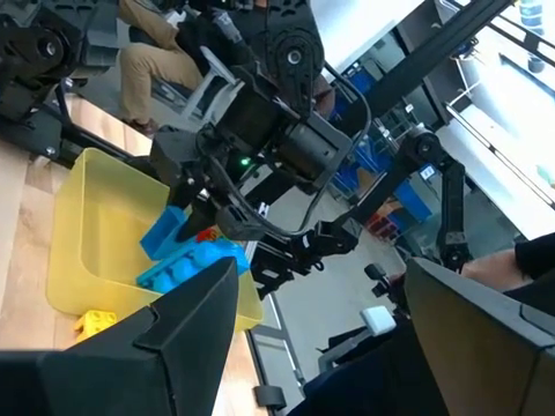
**Question:** remaining gripper advance to the small yellow block near (86, 325) in millimeters?
**Answer:** 188

**Question:** Looking at the image, is the small yellow block near (86, 325) situated on the gripper's left or right?
**Answer:** left

